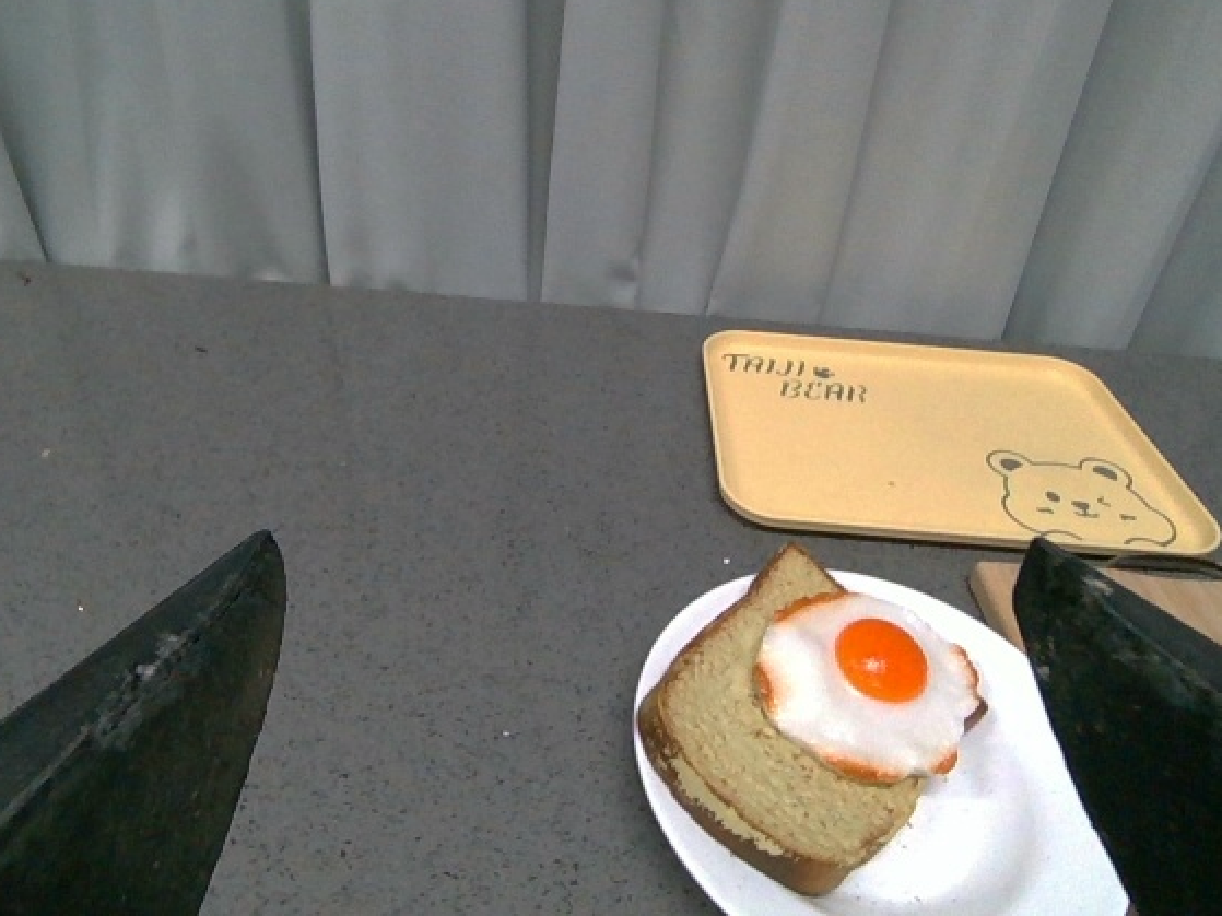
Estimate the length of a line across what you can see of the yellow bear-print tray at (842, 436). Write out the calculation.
Actual size ≈ 31.7 cm
Edge pixels: (714, 425), (1167, 461)
Size in pixels = √((1167 - 714)² + (461 - 425)²) = 454 px
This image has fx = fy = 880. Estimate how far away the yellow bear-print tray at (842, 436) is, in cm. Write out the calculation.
Depth = focal length · actual size / size in pixels = 880 · 31.7 / 454 = 61.4 cm
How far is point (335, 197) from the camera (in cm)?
71.9
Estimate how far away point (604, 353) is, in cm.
70.5
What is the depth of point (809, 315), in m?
0.748
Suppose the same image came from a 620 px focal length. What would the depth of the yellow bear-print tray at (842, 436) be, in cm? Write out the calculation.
Depth = focal length · actual size / size in pixels = 620 · 31.7 / 454 = 43.3 cm
